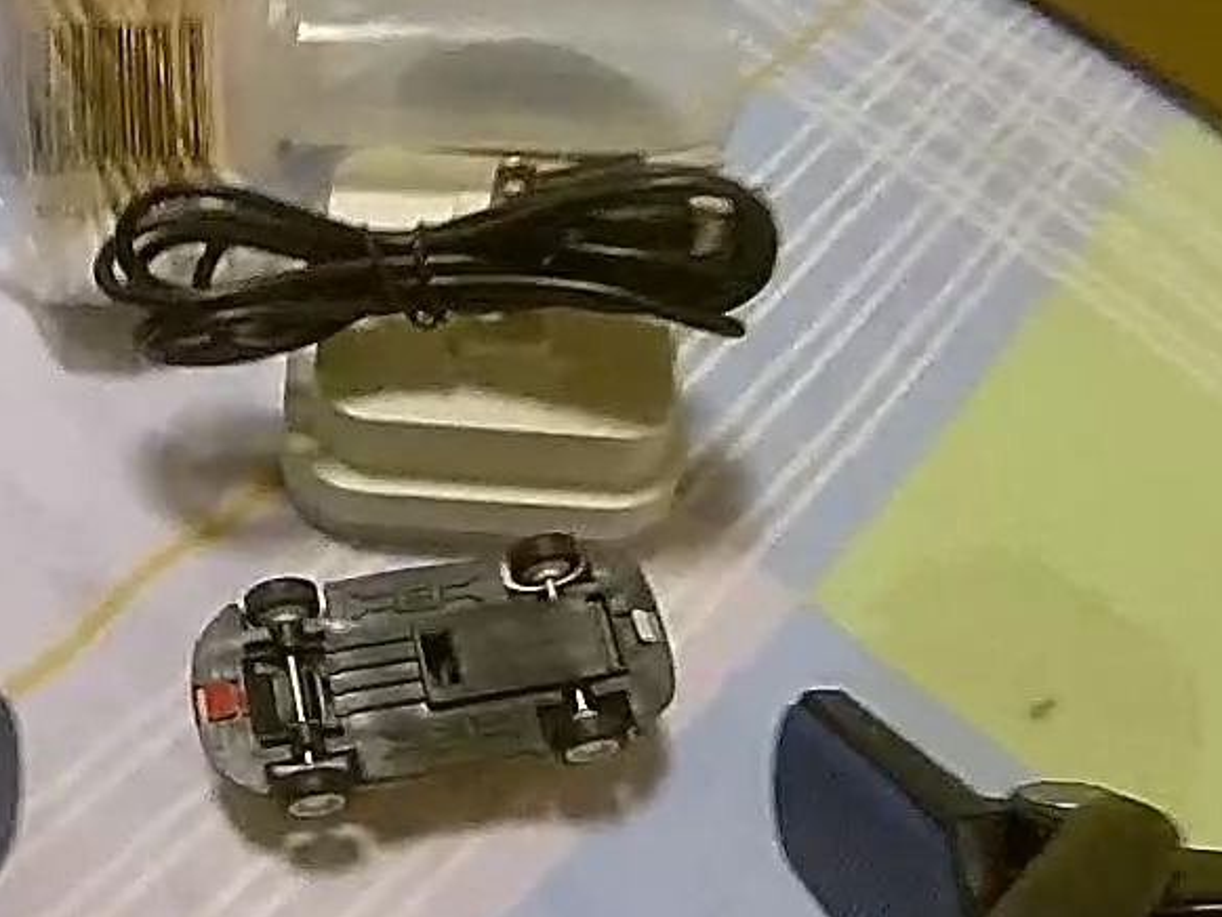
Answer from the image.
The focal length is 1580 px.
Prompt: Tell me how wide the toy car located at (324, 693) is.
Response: 1.1 inches.

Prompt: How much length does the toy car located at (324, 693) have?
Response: 2.6 inches.

